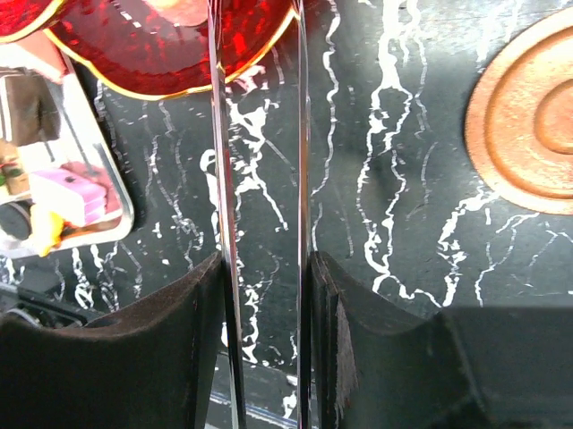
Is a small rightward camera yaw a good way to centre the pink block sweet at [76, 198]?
no
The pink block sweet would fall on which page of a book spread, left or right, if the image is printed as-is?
left
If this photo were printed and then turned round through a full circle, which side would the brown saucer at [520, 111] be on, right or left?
right
